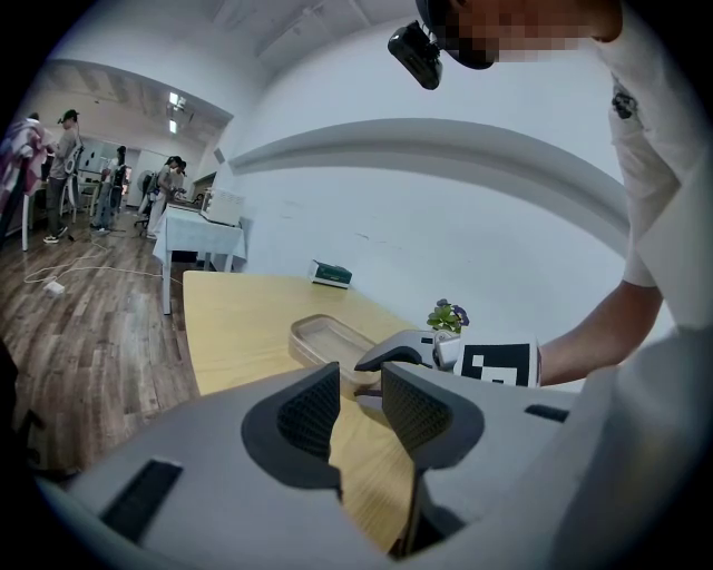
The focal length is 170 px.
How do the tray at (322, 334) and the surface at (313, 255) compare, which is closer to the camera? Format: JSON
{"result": "tray at (322, 334)"}
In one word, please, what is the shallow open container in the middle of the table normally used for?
Holding
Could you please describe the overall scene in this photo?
This is a wide, fisheye view of a bright indoor room with white walls, seen from just behind a pair of dark gripper jaws. A light-coloured table holds a shallow container, a dark green box and a small plant, and someone's arm reaches in from the right. In the background on the left, several people are standing near tables.
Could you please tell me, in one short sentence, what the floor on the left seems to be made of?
The floor seems to be made of wood or wood-look planks.
